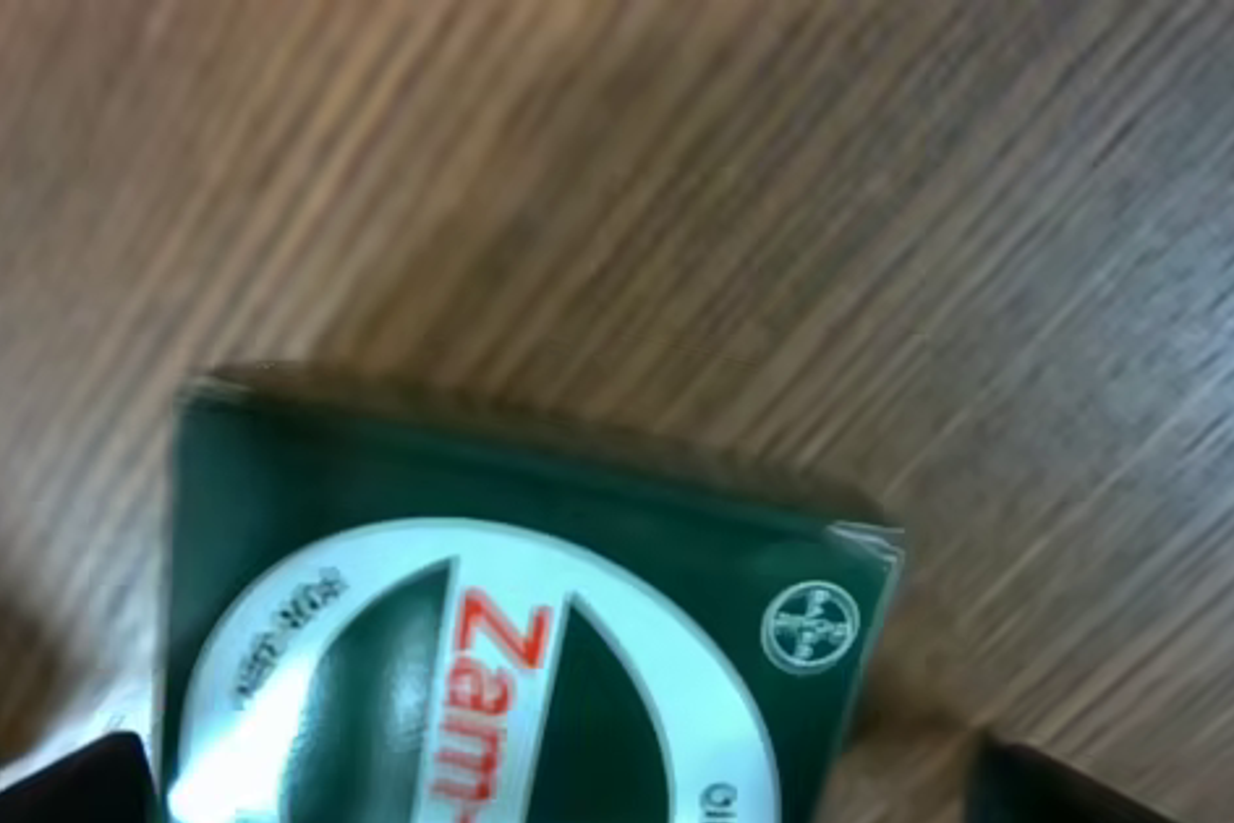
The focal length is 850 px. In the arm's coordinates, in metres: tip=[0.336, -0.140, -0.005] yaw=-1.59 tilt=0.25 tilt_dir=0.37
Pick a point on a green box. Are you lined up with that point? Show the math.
Green box: pixel (511, 693)
Where the gripper would land: (581, 778)
Gap right in the image ≈ -0.004 m
Gap up in the image ≈ 0.019 m
Image right, in the arm's axes = (cos(yaw), sin(yaw)) = (cos(-1.59), sin(-1.59)) = (-0.019, -1.000)
Image up, in the arm's axes = (-sin(yaw), cos(yaw)) = (1.000, -0.019)
Move = gap right × image right + gap up × image up = -0.004 × (-0.019, -1.000) + 0.019 × (1.000, -0.019) = (0.019, 0.004) m
New position = tip + move = (0.336, -0.140) + (0.019, 0.004) = (0.355, -0.136) m
Length of the move = √(0.019² + 0.004²) = 0.019 m
Lined up (within 0.02 m)? 0.019 < 0.02, so yes
